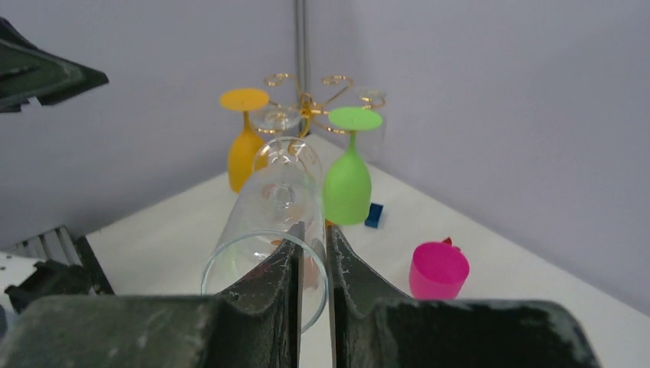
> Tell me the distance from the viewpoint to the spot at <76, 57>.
The depth is 25.2 inches.
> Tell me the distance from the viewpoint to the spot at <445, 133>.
The depth is 30.7 inches.
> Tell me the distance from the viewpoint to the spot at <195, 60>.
The depth is 31.7 inches.
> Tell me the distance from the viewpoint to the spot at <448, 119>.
The depth is 29.9 inches.
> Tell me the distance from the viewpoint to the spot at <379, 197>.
The depth is 34.1 inches.
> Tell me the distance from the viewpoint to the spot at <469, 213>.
The depth is 32.2 inches.
